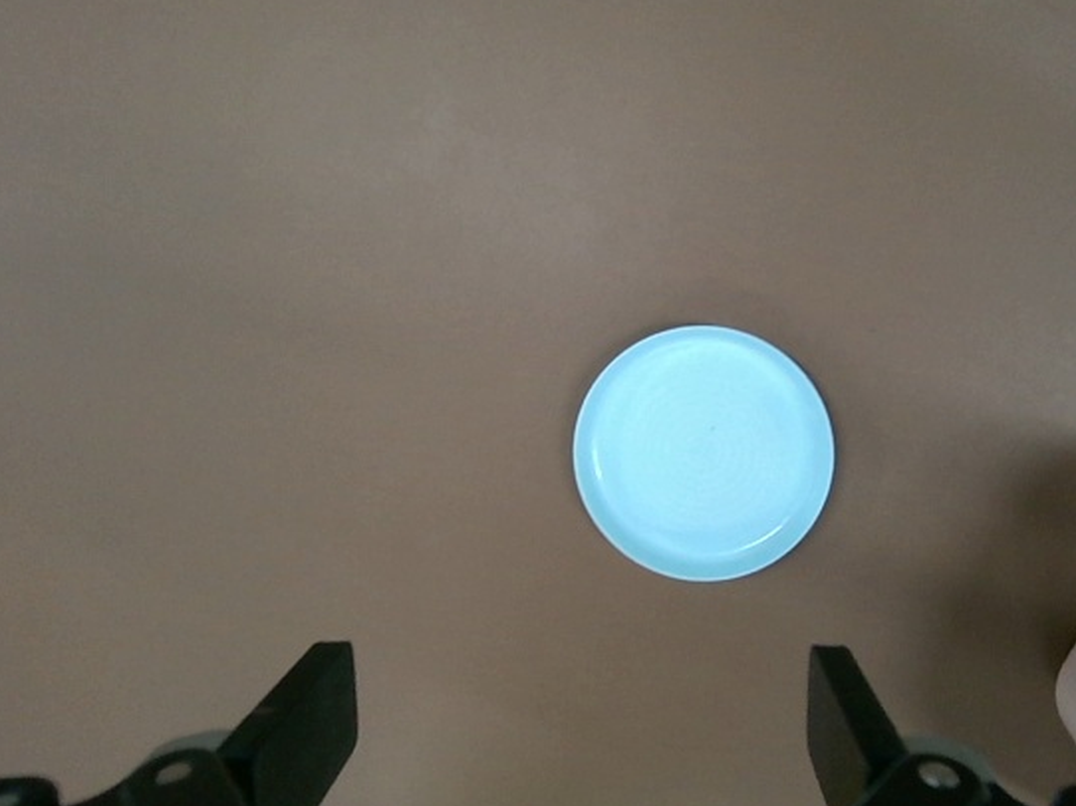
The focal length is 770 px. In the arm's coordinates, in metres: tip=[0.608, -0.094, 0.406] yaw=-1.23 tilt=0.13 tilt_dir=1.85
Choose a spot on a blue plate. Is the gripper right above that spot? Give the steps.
Blue plate: pixel (705, 453)
Where the gripper would land: (687, 437)
Error right in the image ≈ 0.013 m
Error up in the image ≈ -0.012 m
Image right, in the arm's axes = (cos(yaw), sin(yaw)) = (cos(-1.23), sin(-1.23)) = (0.334, -0.942)
Image up, in the arm's axes = (-sin(yaw), cos(yaw)) = (0.942, 0.334)
Move = error right * image right + error up * image up = 0.013 * (0.334, -0.942) + (-0.012) * (0.942, 0.334) = (-0.007, -0.016) m
Target = tip + move = (0.608, -0.094) + (-0.007, -0.016) = (0.601, -0.110) m
Distance to move = sqrt((-0.007)^2 + (-0.016)^2) = 0.017 m
Lined up (within 0.02 m)? 0.017 < 0.02, so yes
